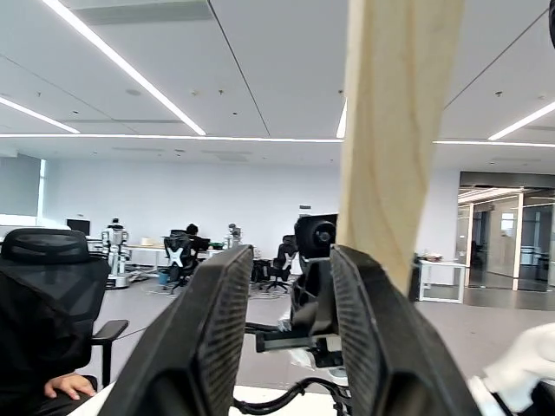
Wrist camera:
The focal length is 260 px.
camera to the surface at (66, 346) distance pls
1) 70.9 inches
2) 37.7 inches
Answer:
2
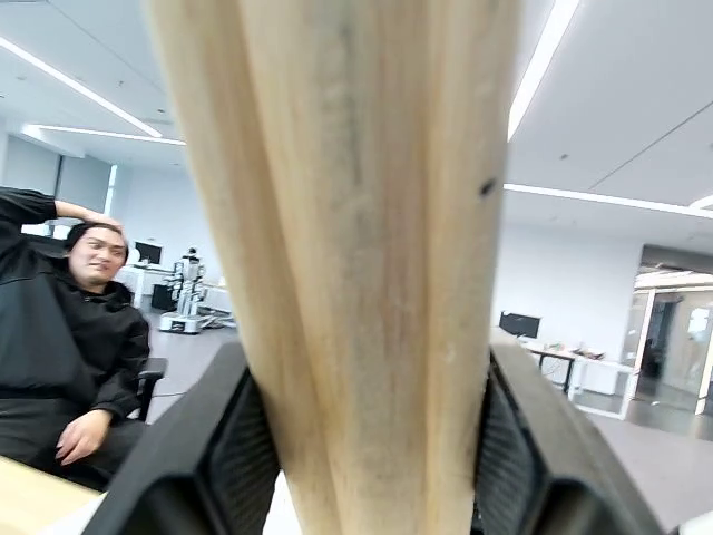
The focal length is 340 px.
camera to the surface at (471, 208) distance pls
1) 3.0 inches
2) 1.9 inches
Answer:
2
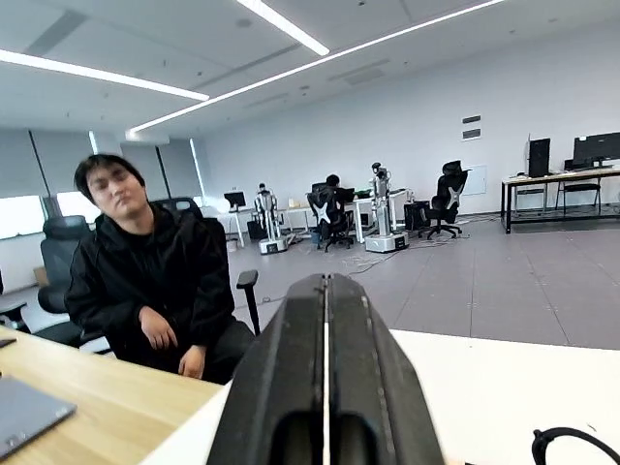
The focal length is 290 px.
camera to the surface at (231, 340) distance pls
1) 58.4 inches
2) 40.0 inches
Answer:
2
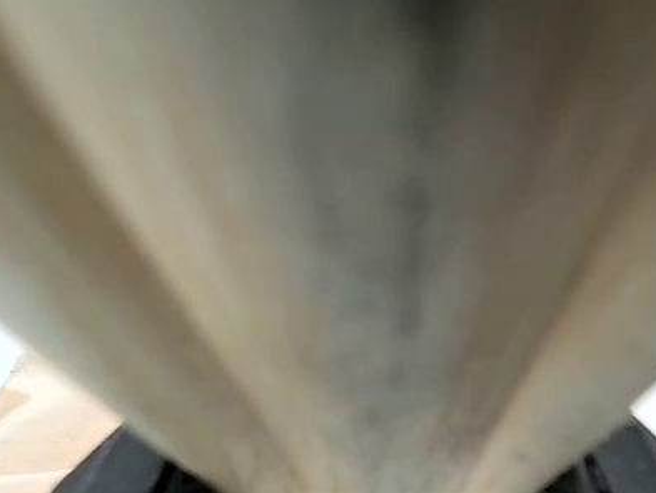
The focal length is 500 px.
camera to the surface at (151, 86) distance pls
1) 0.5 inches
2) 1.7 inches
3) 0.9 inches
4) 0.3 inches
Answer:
2
